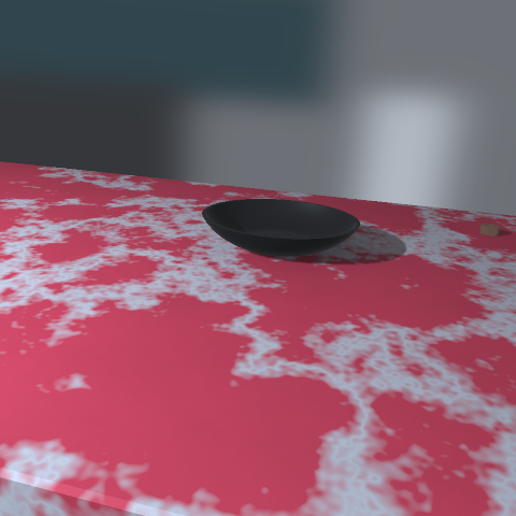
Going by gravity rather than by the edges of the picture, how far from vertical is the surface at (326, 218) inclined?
44 degrees
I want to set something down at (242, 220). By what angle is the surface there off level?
35 degrees
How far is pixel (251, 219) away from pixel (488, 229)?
0.24 metres
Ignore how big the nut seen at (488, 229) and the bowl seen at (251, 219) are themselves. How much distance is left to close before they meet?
0.15 metres
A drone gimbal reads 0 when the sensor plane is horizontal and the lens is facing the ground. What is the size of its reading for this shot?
71 degrees
